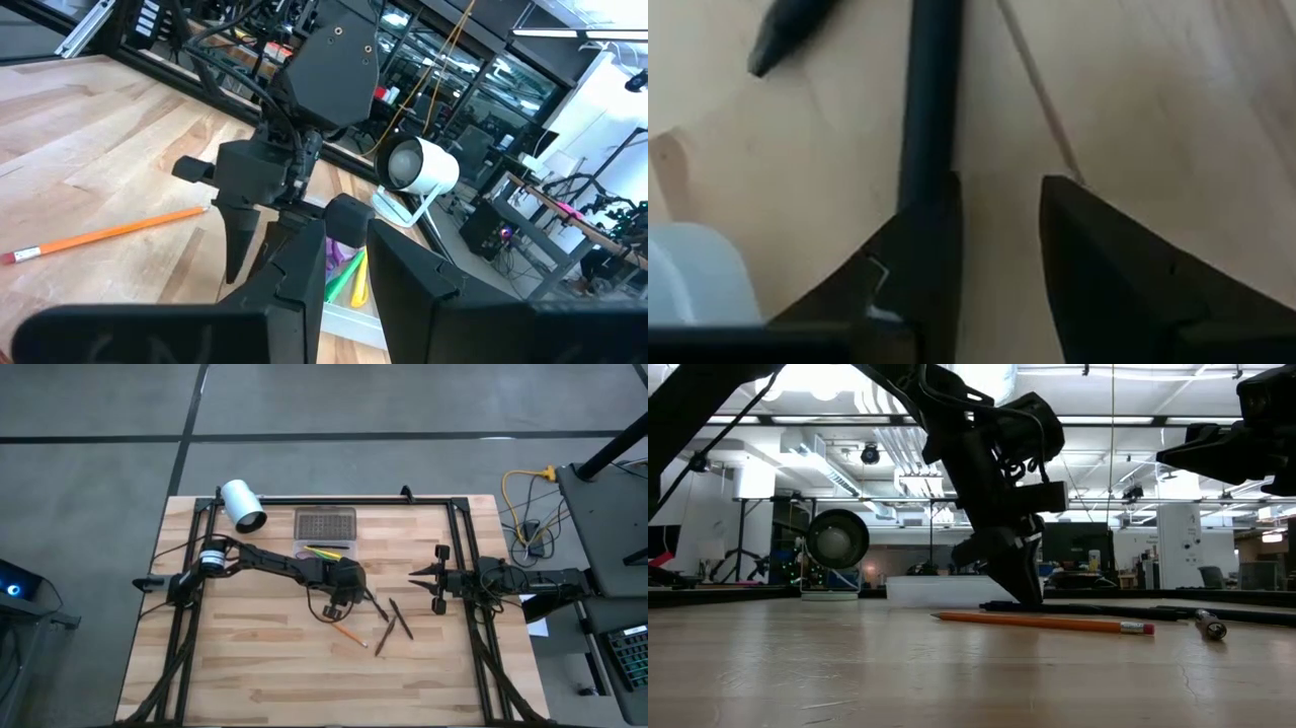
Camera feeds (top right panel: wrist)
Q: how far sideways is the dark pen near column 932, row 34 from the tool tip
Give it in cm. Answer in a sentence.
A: The horizontal offset in the image from the tool tip to the dark pen near column 932, row 34 is 1.3cm to the left.
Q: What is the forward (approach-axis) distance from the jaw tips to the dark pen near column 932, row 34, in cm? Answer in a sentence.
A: In the gripper's forward direction, the gap from the tips to the dark pen near column 932, row 34 measures 1.5cm.
